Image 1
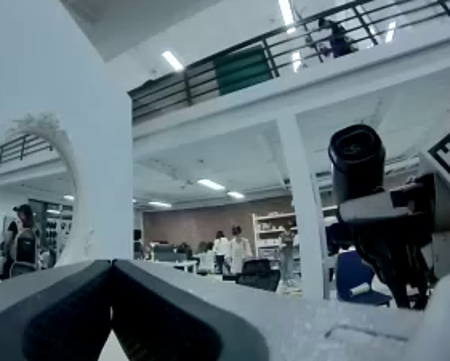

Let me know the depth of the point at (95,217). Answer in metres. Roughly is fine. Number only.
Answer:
1.0
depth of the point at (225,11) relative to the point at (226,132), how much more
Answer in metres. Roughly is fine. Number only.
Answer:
0.9
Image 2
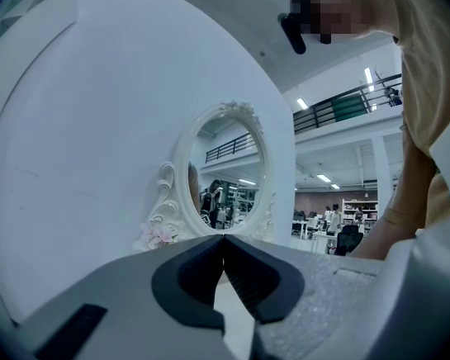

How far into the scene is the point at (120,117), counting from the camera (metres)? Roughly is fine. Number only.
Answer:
0.3
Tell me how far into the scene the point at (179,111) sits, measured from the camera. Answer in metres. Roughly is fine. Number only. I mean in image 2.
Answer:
0.5
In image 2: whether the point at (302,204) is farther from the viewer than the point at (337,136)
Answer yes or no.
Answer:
Yes.
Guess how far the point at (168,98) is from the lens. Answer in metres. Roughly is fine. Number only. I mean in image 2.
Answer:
0.4
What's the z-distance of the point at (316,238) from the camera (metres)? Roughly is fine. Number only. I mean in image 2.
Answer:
2.7
